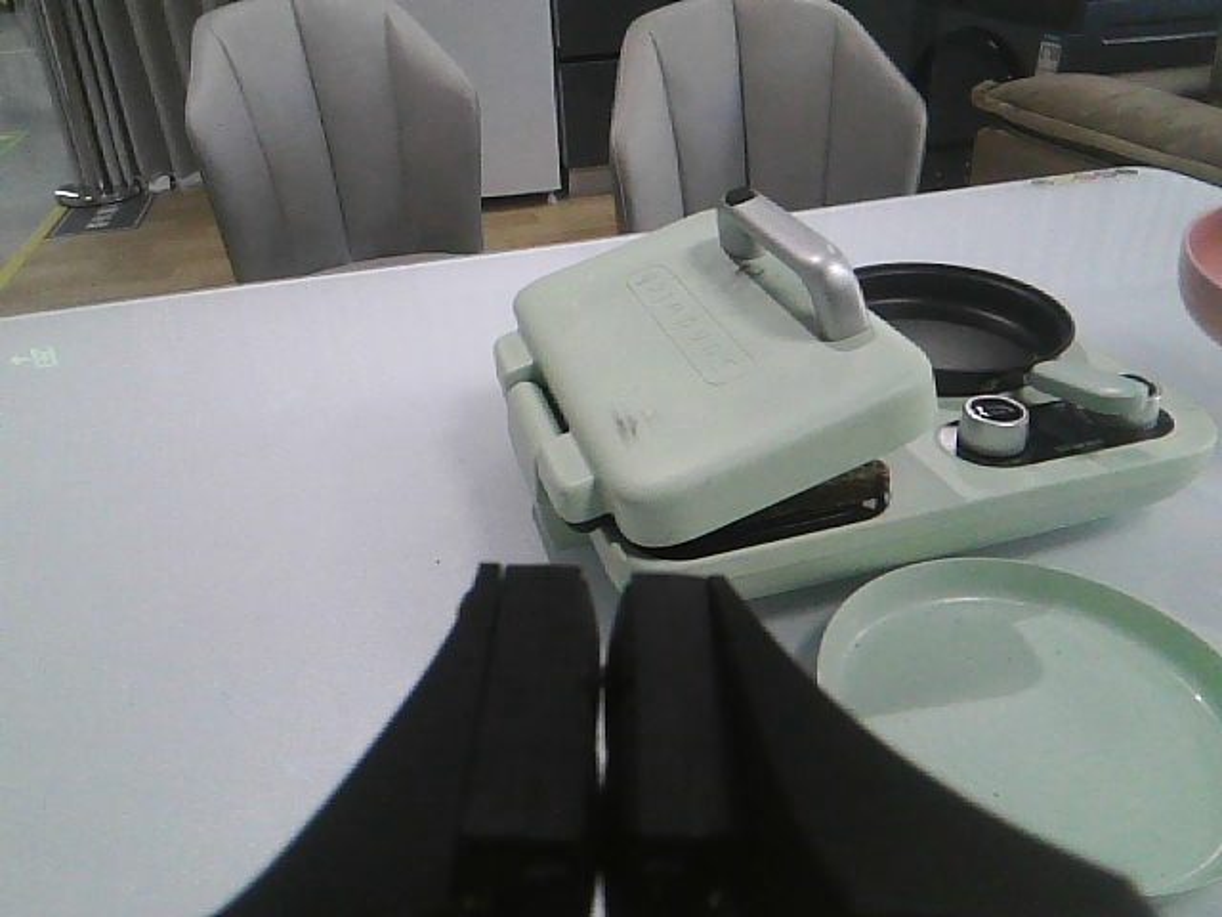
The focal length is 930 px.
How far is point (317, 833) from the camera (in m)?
0.07
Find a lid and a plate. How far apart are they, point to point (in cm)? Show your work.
Lid: at (715, 383), depth ≈ 46.1 cm
Plate: at (1045, 692), depth ≈ 42.6 cm
Difference in the image plane ≈ 20.2 cm
Depth difference = 46.1 − 42.6 = 3.5 cm
Total distance = √(difference in the image plane² + depth difference²) = √(20.2² + 3.5²) = 20.5 cm
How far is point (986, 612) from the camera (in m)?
0.47
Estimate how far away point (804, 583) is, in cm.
46.0
